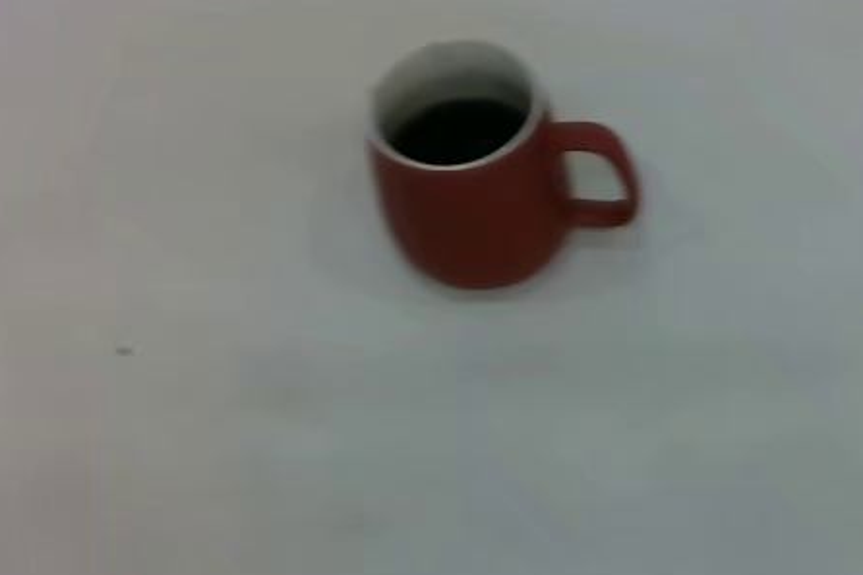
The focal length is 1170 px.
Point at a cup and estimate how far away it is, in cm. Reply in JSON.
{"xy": [476, 198], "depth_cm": 47.0}
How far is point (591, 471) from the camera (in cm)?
46.4
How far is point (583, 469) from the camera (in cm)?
46.4
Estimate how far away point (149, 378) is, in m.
0.502
